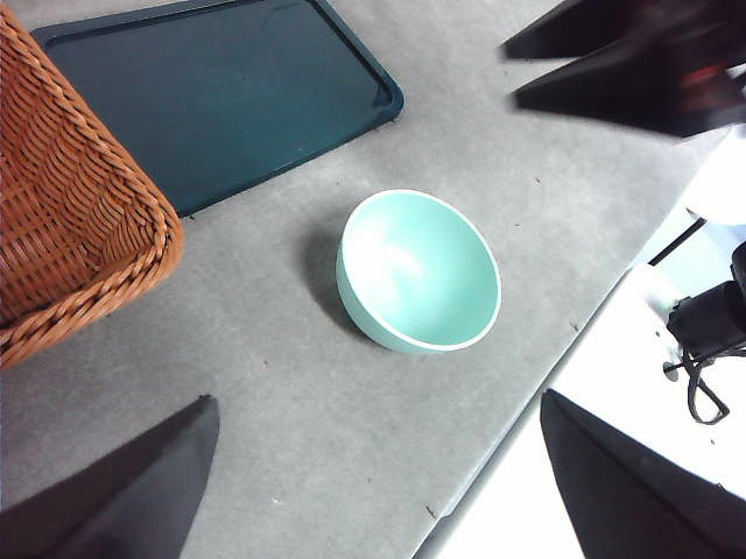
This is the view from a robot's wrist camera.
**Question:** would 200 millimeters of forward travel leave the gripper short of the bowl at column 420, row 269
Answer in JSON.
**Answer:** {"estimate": true}

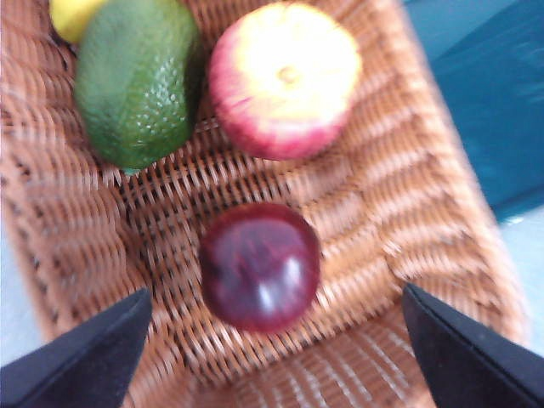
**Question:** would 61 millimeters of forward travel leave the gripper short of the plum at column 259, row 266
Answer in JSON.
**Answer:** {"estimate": false}

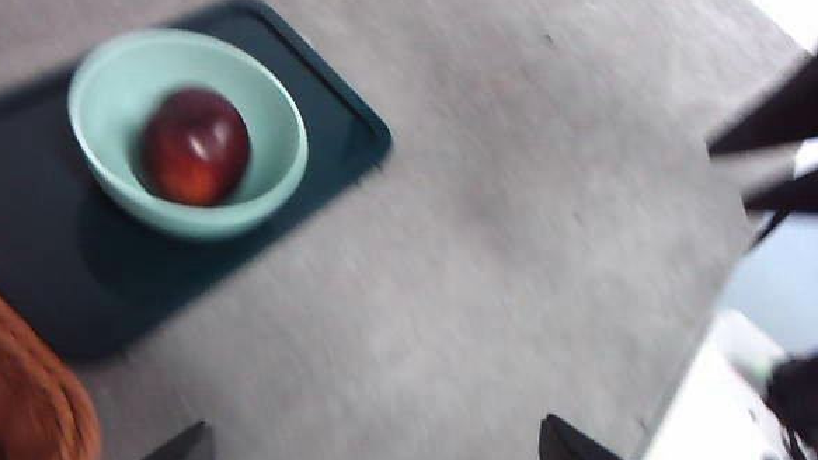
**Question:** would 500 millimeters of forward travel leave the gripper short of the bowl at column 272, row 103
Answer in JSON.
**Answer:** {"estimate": false}

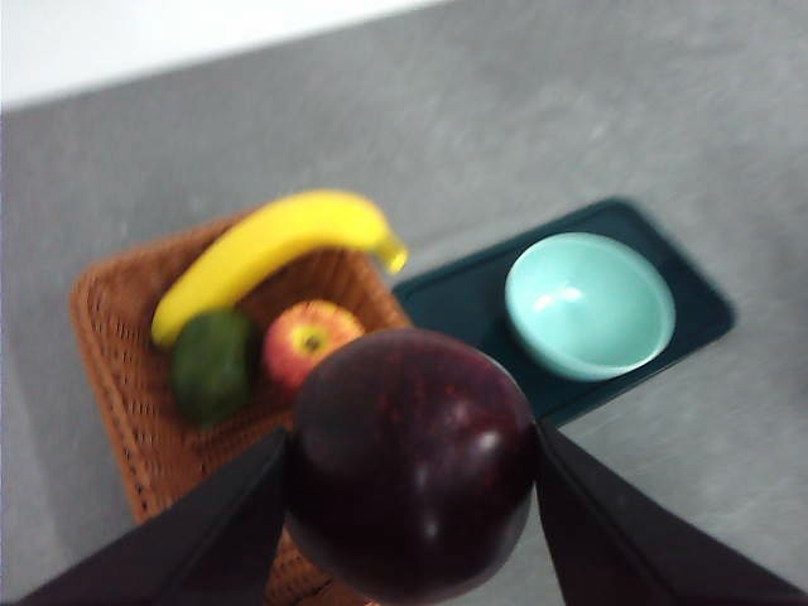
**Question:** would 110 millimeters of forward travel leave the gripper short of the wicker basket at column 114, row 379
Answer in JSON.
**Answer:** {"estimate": true}

